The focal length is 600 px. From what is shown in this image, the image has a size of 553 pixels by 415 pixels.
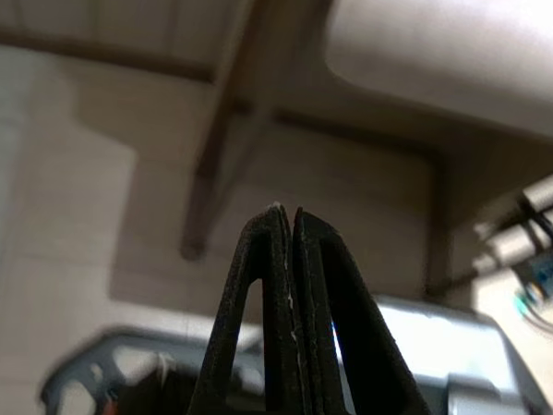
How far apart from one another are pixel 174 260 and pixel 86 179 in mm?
215

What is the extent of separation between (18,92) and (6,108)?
36 millimetres

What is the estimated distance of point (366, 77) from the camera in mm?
367

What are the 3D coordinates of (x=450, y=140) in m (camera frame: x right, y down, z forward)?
(0.347, -0.132, 1.248)

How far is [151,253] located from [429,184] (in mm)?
579

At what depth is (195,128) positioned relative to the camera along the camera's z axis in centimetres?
114.9

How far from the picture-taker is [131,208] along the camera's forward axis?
1.071 m

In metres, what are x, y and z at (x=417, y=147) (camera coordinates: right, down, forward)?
(0.283, -0.120, 1.252)

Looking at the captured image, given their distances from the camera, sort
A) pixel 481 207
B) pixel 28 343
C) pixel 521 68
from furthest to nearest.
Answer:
pixel 481 207 > pixel 28 343 > pixel 521 68

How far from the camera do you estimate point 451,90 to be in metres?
0.374

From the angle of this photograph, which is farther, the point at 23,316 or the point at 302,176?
the point at 302,176

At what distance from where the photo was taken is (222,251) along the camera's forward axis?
1.097 metres

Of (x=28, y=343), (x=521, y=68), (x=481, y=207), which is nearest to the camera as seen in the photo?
(x=521, y=68)

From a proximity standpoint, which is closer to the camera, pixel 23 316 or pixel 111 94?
pixel 23 316

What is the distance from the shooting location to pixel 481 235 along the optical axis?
1.200 m

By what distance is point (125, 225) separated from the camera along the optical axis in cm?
105.8

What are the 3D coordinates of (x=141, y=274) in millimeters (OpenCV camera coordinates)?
(-238, 117, 1037)

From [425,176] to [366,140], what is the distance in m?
0.140

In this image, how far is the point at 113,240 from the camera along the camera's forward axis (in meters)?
1.044

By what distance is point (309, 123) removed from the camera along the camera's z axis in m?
1.205

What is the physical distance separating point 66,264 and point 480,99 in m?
0.808

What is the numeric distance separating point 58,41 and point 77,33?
0.040 meters
